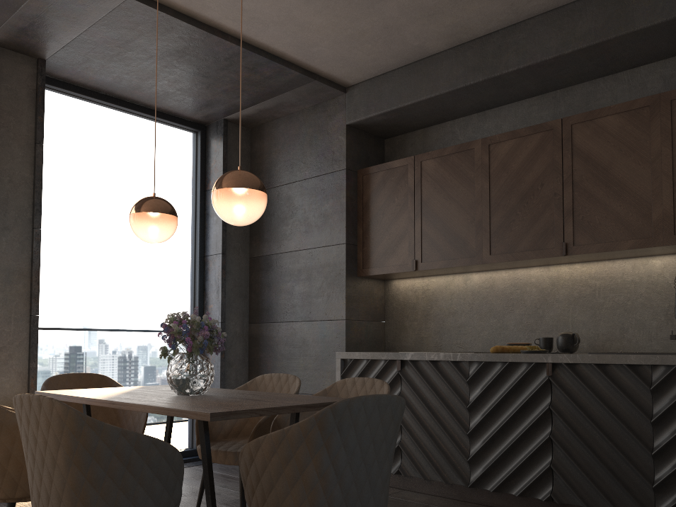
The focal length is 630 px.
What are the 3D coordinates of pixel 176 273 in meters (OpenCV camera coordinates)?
(-1.41, 0.18, 5.48)

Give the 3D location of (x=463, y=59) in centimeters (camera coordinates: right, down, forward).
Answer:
(85, -131, 439)

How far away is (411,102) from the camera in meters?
4.66

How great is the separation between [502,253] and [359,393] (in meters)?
1.59

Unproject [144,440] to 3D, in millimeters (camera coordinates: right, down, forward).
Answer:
(-636, 613, 2012)

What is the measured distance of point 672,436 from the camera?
3.10m

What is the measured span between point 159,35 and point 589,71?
109 inches

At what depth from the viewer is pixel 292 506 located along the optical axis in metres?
1.95

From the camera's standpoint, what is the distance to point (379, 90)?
4.89 m

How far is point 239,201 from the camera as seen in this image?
8.62 ft

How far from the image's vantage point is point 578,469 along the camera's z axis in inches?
134

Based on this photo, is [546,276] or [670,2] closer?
[670,2]

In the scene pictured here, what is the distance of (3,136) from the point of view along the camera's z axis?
4320 millimetres

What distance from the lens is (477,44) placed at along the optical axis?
14.2 ft

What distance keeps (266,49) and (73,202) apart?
188cm

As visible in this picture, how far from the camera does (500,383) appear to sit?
3812mm

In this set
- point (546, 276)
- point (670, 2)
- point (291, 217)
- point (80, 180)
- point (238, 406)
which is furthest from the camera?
point (291, 217)

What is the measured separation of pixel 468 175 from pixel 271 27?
164 cm

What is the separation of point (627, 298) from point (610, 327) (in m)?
0.21

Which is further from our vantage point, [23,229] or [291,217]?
[291,217]

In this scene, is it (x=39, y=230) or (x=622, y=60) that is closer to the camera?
(x=622, y=60)

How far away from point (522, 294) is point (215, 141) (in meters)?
3.02

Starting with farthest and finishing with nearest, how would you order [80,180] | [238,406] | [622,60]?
[80,180], [622,60], [238,406]
